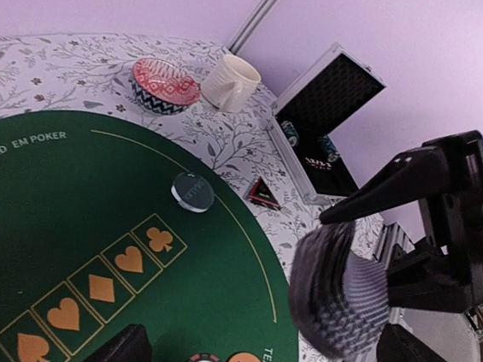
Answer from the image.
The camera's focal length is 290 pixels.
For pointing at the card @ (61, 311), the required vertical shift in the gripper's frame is down.
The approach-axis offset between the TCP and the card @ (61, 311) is 7cm.
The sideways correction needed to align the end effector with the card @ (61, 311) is 18cm to the left.
